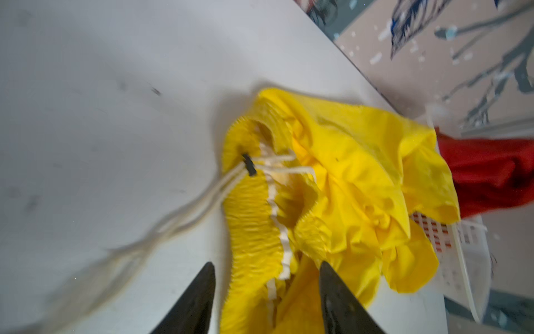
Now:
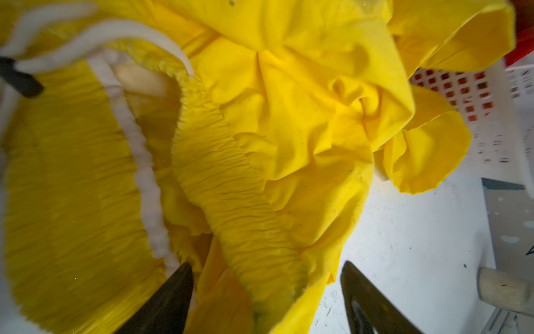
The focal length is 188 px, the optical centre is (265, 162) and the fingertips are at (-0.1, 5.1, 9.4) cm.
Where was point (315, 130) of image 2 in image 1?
[352, 228]
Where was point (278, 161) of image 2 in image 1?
[332, 241]
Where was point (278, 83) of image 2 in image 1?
[336, 193]
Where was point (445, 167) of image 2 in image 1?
[421, 279]
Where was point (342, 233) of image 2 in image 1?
[367, 299]
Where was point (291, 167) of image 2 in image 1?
[339, 247]
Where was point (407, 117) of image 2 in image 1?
[405, 238]
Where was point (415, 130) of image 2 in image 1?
[404, 246]
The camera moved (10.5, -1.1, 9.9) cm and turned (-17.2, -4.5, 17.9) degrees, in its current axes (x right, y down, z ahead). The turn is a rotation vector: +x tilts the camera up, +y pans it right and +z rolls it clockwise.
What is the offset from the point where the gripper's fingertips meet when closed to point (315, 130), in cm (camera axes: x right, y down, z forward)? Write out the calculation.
Same point in image 1: (352, 228)
Lens distortion: small
Without the rotation = (352, 228) rotated by (17.2, 4.5, -17.9) degrees = (375, 140)
Parallax in x = 375 - 315 = 60 px
Pixels from centre = 375 - 265 = 110 px
Depth = (focal length * move right - pixels from centre * move ahead) / parallax = (188 * 10.5 - 110 * 9.9) / 60 = (1974 - 1089) / 60 = 885 / 60 = 14.8 cm
Right of the camera = (x - centre x) * depth / focal length = (315 - 265) * 14.8 / 188 = 3.9 cm
Down from the camera = (y - centre y) * depth / focal length = (130 - 162) * 14.8 / 188 = -2.5 cm
Offset = (right, down, depth) - fingertips = (3.9, -2.5, 14.8) - (-0.1, 5.1, 9.4) = (4.0, -7.6, 5.4) cm
Would closing now pinch that exact spot? no
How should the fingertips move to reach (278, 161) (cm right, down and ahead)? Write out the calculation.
Same point in image 1: (332, 241)
Lens distortion: small
Without the rotation = (332, 241) rotated by (17.2, 4.5, -17.9) degrees = (357, 157)
Parallax in x = 357 - 278 = 79 px
Pixels from centre = 357 - 265 = 92 px
Depth = (focal length * move right - pixels from centre * move ahead) / parallax = (188 * 10.5 - 92 * 9.9) / 79 = (1974 - 910.8) / 79 = 1063.2 / 79 = 13.5 cm
Right of the camera = (x - centre x) * depth / focal length = (278 - 265) * 13.5 / 188 = 0.9 cm
Down from the camera = (y - centre y) * depth / focal length = (161 - 162) * 13.5 / 188 = -0.1 cm
Offset = (right, down, depth) - fingertips = (0.9, -0.1, 13.5) - (-0.1, 5.1, 9.4) = (1.0, -5.2, 4.1) cm
Would closing now pinch that exact spot? no
